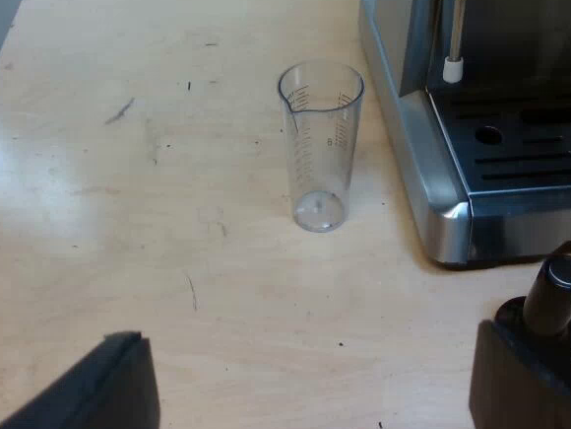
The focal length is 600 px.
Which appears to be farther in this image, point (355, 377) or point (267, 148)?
point (267, 148)

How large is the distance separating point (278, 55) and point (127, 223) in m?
0.239

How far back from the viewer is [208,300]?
1.290 ft

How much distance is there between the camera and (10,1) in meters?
0.730

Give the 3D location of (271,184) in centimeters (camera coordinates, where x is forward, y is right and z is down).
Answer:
(46.4, -1.1, -2.3)

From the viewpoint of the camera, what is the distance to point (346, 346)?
0.367 meters

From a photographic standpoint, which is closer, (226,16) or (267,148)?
(267,148)

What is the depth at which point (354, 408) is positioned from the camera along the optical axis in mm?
340

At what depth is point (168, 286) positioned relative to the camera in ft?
1.318

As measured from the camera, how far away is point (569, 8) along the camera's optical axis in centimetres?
41.2

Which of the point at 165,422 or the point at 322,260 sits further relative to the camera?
the point at 322,260

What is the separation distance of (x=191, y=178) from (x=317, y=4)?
0.281 metres

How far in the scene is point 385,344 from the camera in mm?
368

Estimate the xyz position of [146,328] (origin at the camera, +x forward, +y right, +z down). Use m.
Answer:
(0.380, -0.089, 0.073)

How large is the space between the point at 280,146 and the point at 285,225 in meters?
0.087

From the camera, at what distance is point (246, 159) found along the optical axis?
1.591 ft

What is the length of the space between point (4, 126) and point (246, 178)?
0.217 meters

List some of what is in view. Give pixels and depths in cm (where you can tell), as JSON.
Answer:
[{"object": "pale wooden worktop", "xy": [120, 211], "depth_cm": 44.9}, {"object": "espresso machine", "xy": [434, 191], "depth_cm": 38.2}, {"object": "clear measuring glass", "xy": [321, 147]}, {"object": "tamper", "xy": [554, 306], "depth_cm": 32.0}]
